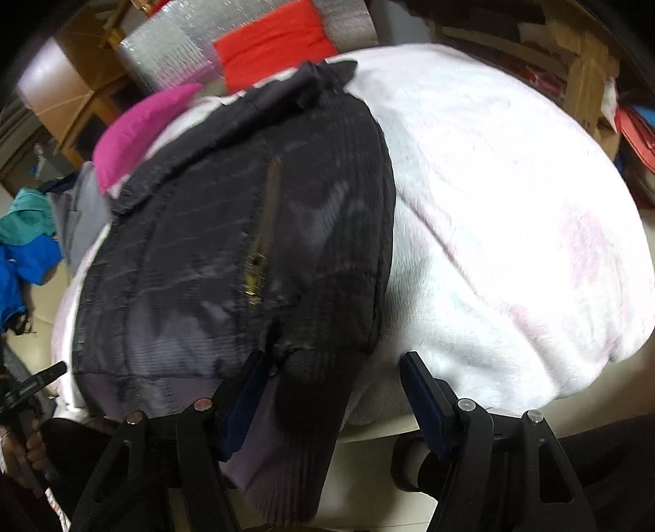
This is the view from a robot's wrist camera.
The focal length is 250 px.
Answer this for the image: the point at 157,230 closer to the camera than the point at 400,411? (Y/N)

N

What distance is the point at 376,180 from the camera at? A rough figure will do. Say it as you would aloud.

thirteen centimetres

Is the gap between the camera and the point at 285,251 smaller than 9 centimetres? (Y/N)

N

